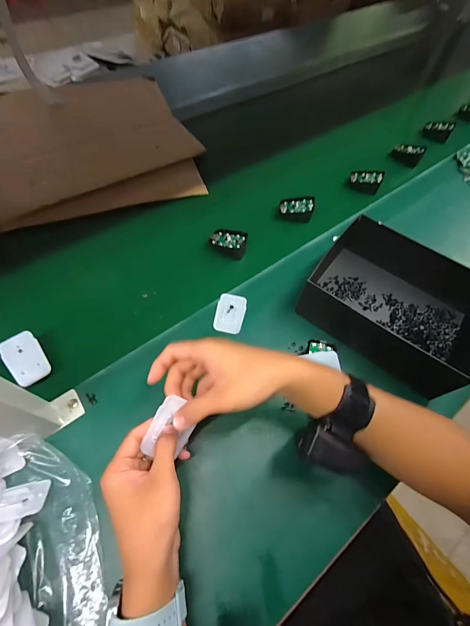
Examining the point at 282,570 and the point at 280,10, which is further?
the point at 280,10

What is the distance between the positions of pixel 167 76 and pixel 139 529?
1.200 meters

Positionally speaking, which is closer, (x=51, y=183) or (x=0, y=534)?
(x=0, y=534)

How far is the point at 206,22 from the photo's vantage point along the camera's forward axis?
63.48 inches

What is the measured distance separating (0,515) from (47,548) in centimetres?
6.2

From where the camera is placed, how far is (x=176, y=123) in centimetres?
74.7

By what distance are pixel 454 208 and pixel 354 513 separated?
641 millimetres

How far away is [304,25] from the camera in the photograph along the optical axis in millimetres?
1405

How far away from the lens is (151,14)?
1.891 m

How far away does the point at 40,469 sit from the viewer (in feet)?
1.205

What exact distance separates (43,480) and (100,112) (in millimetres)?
831

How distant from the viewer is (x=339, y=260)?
21.49 inches

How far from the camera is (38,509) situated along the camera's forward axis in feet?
1.086

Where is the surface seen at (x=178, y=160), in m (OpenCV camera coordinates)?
(-0.131, -0.354, 0.687)

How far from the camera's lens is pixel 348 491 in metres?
0.385

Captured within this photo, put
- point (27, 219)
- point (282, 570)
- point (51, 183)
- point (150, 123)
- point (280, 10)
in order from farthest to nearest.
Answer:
1. point (280, 10)
2. point (150, 123)
3. point (51, 183)
4. point (27, 219)
5. point (282, 570)

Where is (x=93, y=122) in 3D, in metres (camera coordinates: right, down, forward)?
(-0.355, -0.480, 0.737)

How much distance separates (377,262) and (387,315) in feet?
0.349

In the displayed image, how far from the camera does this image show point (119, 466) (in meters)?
0.304

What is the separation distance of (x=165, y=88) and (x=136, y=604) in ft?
3.878

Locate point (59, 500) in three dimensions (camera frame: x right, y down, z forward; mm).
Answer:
(-203, 217, 358)

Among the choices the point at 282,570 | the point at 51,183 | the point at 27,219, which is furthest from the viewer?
the point at 51,183

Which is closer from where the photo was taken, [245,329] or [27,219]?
[245,329]
